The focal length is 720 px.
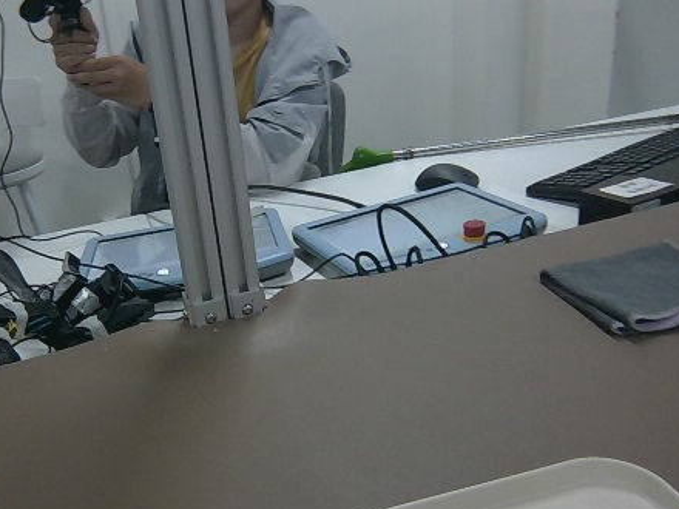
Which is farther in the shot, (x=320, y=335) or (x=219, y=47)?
(x=320, y=335)

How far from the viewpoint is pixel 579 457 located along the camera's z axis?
424 mm

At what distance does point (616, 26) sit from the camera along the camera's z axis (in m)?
2.207

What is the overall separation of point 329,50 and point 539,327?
0.963 metres

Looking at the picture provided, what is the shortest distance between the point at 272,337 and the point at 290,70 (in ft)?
2.912

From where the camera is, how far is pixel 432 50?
2.721m

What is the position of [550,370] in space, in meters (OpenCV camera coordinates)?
(0.147, 0.082, 0.512)

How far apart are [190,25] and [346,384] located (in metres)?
0.285

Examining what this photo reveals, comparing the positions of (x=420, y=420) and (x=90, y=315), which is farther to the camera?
(x=90, y=315)

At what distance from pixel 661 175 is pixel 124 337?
30.03 inches

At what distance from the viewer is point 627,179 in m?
1.010

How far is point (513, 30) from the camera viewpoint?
8.256 ft

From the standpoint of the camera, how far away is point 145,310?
0.822 meters

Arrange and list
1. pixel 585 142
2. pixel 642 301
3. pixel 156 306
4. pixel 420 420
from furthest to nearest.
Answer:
pixel 585 142, pixel 156 306, pixel 642 301, pixel 420 420

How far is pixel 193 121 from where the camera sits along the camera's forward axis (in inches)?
21.58

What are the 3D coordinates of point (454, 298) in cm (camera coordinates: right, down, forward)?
(9.8, 3.8, 62.6)

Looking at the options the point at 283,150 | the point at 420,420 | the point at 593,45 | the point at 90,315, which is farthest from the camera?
the point at 593,45

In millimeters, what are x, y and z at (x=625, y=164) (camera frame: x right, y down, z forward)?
(458, -144, 1207)

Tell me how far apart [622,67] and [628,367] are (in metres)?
1.936

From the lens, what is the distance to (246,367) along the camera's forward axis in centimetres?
54.1

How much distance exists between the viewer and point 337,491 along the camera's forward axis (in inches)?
16.04

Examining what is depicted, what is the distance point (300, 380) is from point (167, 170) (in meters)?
0.194

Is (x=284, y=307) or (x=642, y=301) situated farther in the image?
(x=284, y=307)
